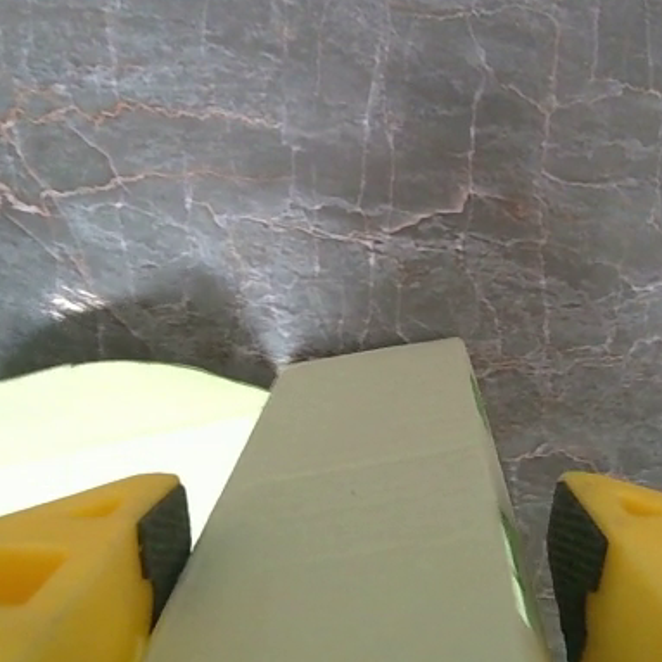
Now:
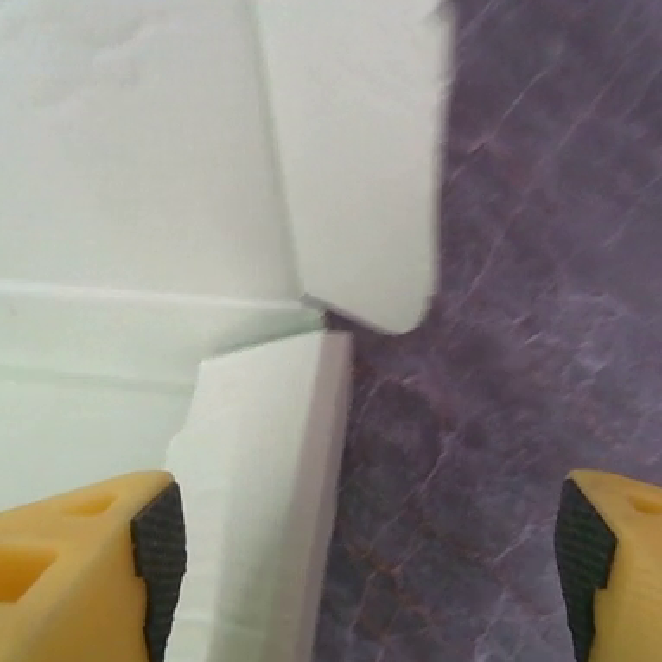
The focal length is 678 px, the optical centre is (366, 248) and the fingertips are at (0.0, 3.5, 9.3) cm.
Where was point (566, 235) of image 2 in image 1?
[606, 236]
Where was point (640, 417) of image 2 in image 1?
out of view
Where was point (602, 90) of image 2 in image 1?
[553, 68]
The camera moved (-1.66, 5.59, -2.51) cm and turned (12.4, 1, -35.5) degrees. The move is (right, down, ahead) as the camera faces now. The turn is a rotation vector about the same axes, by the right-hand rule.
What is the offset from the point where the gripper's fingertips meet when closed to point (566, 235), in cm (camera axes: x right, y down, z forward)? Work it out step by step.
Same point in image 1: (606, 236)
Lens distortion: small
Without the rotation = (606, 236) rotated by (-12.4, -1, 35.5) degrees = (519, 520)
Shift in y = 520 − 235 = 285 px
Pixels from centre = 520 − 248 = 272 px
Depth = (focal length × move down − pixels from centre × move ahead) ÷ shift = (678 × 5.59 − 272 × (-2.51)) ÷ 285 = (3790.02 − (-682.72)) ÷ 285 = 4472.74 ÷ 285 = 15.7 cm
Right of the camera = (x − centre x) × depth ÷ focal length = (566 − 366) × 15.7 ÷ 678 = 4.6 cm
Down from the camera = (y − centre y) × depth ÷ focal length = (235 − 248) × 15.7 ÷ 678 = -0.3 cm
From the fingertips = (right, down, depth) − fingertips = (4.6, -0.3, 15.7) − (0.0, 3.5, 9.3) = (4.6, -3.8, 6.4) cm
Between the fingers? no
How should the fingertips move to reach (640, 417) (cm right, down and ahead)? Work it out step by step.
Same point in image 1: out of view, so can't triangulate
Depth by eye ≈ 15.0 cm
Right of the camera = (x − centre x) × depth ÷ focal length = (640 − 366) × 15.0 ÷ 678 = 6.1 cm
Down from the camera = (y − centre y) × depth ÷ focal length = (417 − 248) × 15.0 ÷ 678 = 3.7 cm
From the fingertips = (right, down, depth) − fingertips = (6.1, 3.7, 15.0) − (0.0, 3.5, 9.3) = (6.1, 0.2, 5.7) cm
Between the fingers? no
